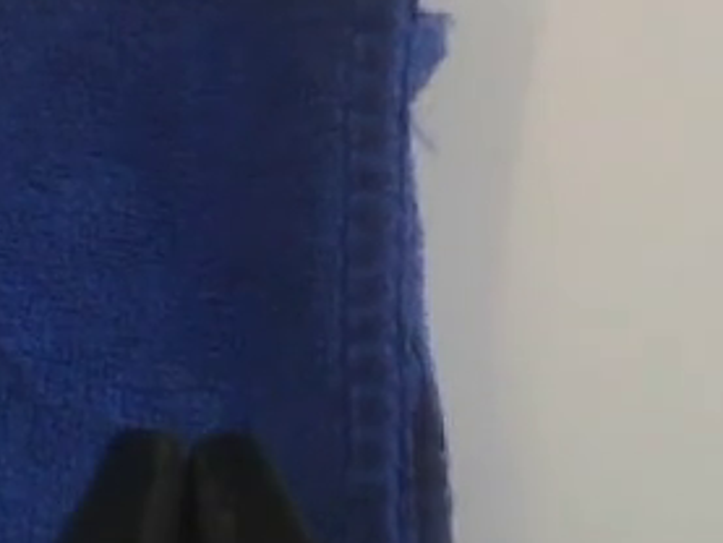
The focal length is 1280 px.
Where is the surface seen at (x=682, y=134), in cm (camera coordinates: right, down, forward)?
(4.1, -1.8, 17.4)

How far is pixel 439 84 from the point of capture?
175 millimetres

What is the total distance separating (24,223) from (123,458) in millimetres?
55

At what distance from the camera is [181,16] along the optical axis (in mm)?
156

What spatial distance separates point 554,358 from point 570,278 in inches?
0.42

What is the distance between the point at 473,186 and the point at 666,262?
26mm

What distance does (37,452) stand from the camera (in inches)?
5.87

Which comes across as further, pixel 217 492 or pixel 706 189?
pixel 706 189

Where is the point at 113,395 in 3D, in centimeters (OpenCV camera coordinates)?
(-2.9, 1.5, 15.1)

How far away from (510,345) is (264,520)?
76 mm

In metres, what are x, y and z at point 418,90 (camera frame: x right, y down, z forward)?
(0.008, -0.024, 0.171)

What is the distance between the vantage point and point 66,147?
15.5cm

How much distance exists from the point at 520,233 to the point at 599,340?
0.016m

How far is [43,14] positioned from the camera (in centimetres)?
15.7

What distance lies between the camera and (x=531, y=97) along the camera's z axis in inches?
6.87

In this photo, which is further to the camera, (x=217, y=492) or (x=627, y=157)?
(x=627, y=157)

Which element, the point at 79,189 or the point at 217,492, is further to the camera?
the point at 79,189

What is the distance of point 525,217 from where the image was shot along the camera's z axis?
0.172m

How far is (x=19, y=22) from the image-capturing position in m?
0.157

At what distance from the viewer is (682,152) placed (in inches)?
6.84

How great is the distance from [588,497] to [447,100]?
0.175ft
